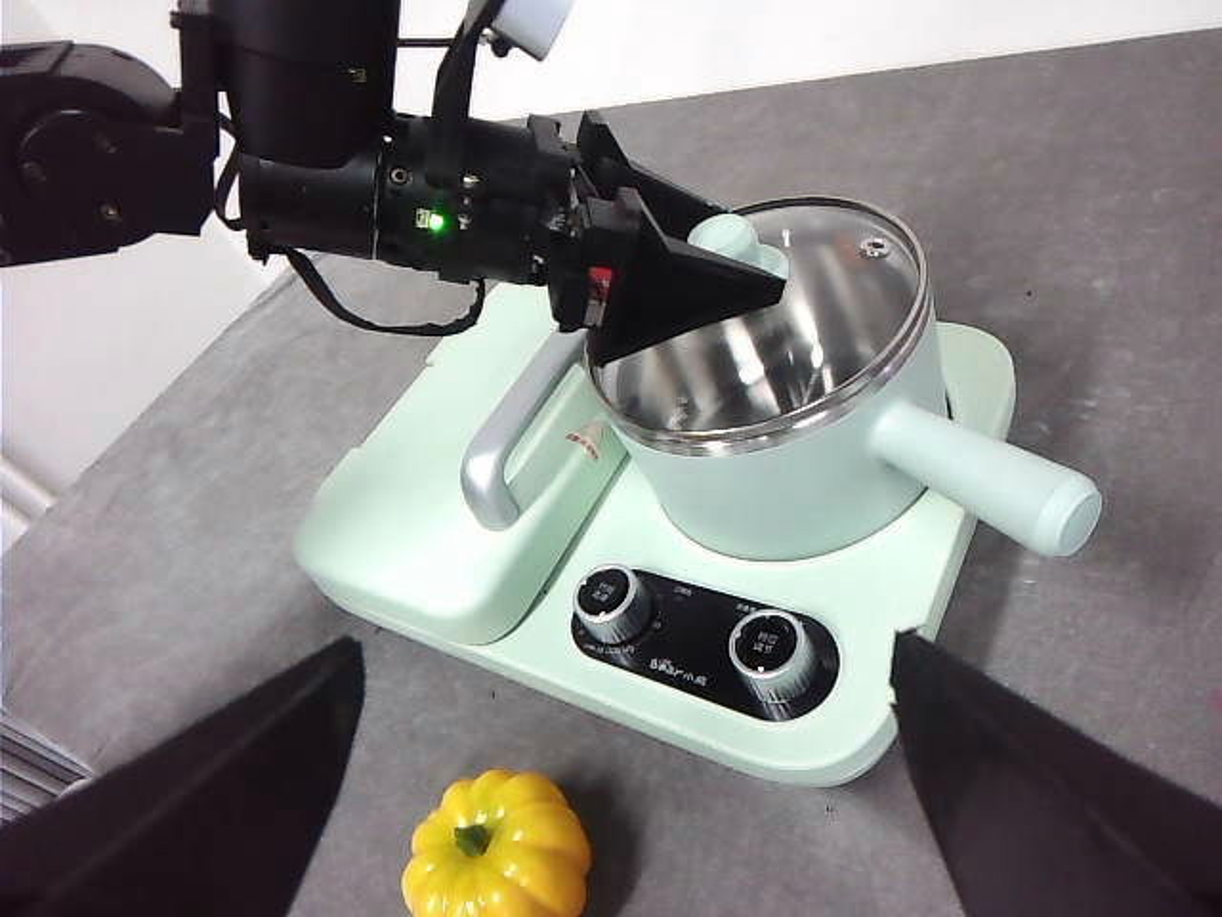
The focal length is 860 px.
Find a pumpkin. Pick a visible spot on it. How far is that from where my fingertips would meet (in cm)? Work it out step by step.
Where the fingertips would meet: at (633, 663), depth ≈ 12.3 cm
Pumpkin: at (499, 851), depth ≈ 36.6 cm
Ahead = object depth - fingertip depth = 36.6 - 12.3 = 24.3 cm
Right of the fingertips ≈ -5.5 cm
Down from the fingertips ≈ 13.7 cm
Total distance = sqrt(ahead^2 + right^2 + down^2) = sqrt(24.3^2 + (-5.5)^2 + 13.7^2) = 28.4 cm
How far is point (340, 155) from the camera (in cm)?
30.4
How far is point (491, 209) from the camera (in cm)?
32.1
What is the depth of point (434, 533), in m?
0.459
